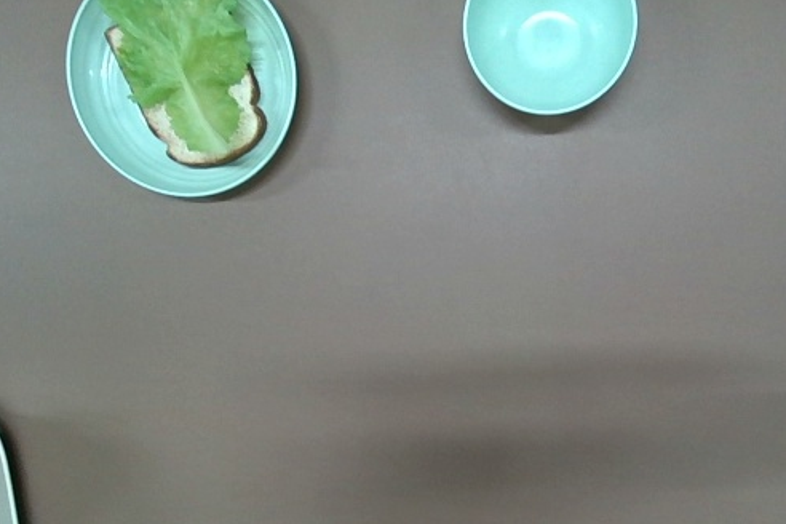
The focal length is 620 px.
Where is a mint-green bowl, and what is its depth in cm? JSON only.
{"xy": [550, 11], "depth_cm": 51.7}
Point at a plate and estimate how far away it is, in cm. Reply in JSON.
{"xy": [109, 119], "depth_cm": 54.5}
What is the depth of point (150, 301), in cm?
58.2
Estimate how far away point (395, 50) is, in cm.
53.7
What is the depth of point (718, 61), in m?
0.53
